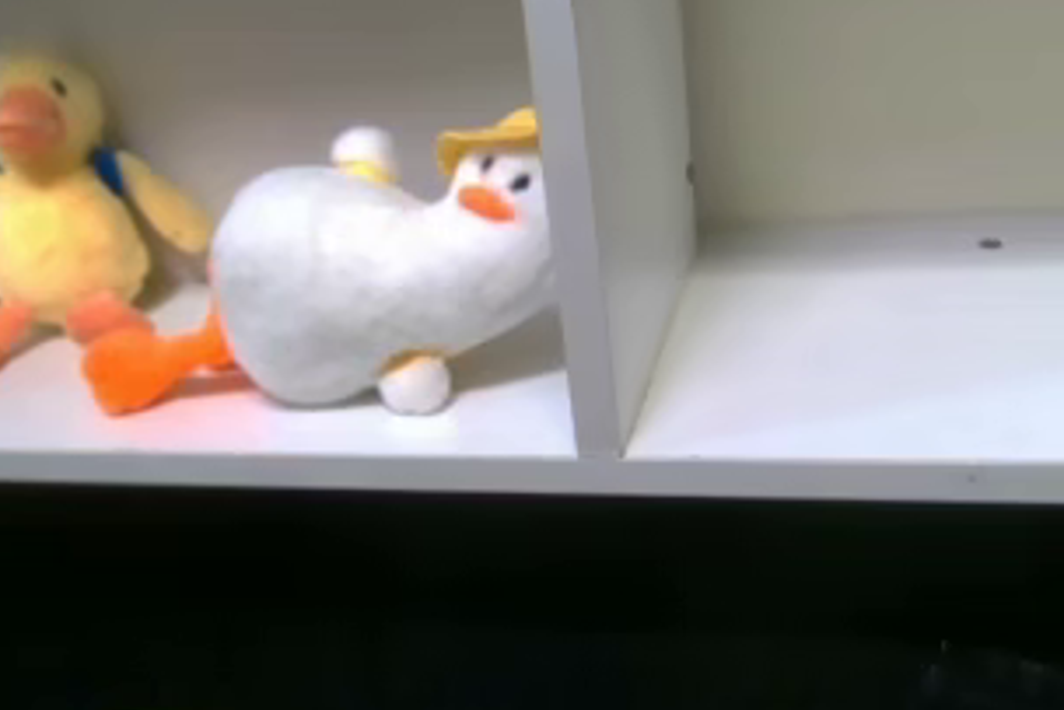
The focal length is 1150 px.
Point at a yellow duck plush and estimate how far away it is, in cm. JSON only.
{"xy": [68, 253], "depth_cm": 45.8}
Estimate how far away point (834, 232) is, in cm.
46.6
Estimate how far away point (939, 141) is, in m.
0.457
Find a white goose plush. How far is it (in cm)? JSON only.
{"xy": [369, 278], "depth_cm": 34.7}
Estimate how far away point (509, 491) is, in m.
0.339
